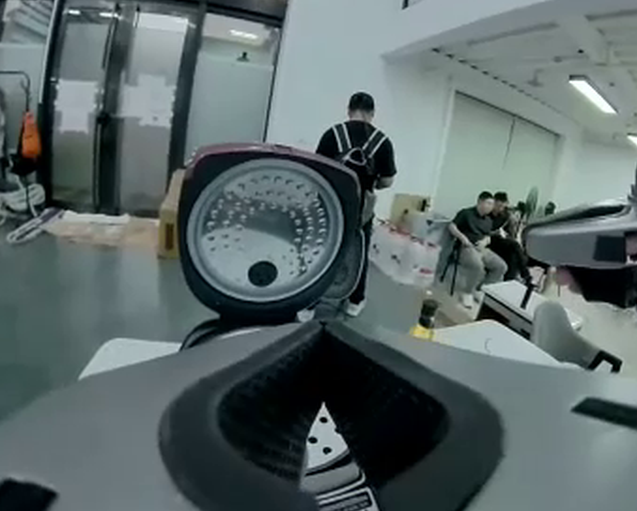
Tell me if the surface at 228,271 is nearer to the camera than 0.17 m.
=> nope
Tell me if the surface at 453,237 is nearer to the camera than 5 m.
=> yep
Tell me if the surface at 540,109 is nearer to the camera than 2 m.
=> nope
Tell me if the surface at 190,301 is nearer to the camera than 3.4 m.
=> yep
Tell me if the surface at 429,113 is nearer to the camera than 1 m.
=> nope
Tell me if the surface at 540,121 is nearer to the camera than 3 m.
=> nope
